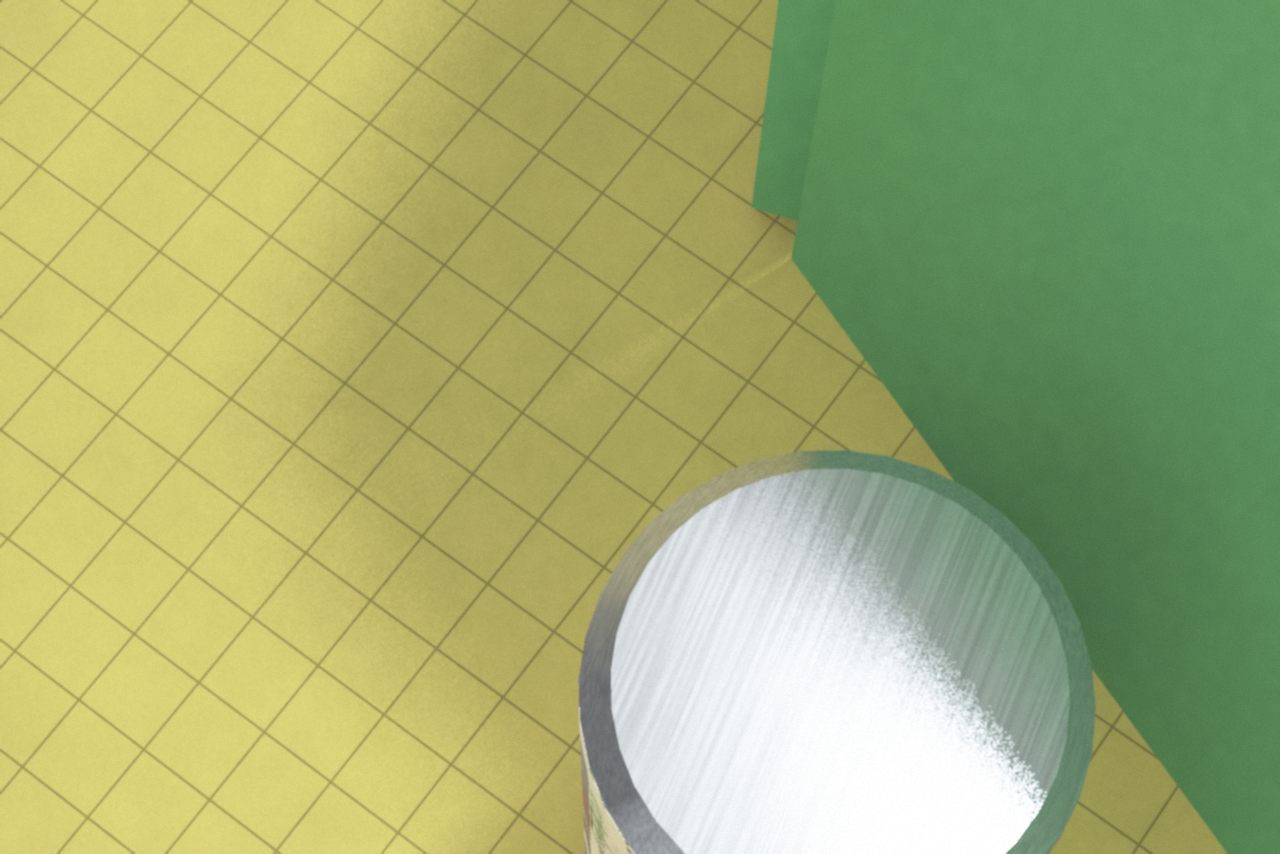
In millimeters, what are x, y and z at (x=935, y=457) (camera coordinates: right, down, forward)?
(54, 6, 446)

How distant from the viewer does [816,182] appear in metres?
0.42

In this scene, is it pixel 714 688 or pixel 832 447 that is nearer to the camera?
pixel 714 688

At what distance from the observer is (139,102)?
46.9cm

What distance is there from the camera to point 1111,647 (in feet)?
1.37

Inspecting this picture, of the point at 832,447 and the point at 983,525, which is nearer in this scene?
the point at 983,525

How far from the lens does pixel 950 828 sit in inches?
11.76

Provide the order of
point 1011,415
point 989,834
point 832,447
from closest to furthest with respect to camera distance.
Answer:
point 989,834, point 1011,415, point 832,447

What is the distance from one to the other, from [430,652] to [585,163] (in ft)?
0.33

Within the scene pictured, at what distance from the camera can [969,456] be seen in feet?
1.41

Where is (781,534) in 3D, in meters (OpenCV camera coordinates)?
(0.018, 0.014, 0.312)

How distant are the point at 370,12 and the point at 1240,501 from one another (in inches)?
8.51

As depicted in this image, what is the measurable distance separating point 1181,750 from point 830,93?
127 millimetres

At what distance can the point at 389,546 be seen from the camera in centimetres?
43.8

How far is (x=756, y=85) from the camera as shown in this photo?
1.549ft

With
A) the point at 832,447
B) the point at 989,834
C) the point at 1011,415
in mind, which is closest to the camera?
the point at 989,834

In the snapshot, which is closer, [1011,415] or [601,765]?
[601,765]

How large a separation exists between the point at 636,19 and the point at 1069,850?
0.18 meters

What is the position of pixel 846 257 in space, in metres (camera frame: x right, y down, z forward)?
(0.037, -0.030, 0.430)

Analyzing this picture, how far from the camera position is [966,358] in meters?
0.40

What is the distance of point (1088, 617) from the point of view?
0.42 metres

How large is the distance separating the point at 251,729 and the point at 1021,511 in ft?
0.46

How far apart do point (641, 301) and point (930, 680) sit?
16.4cm
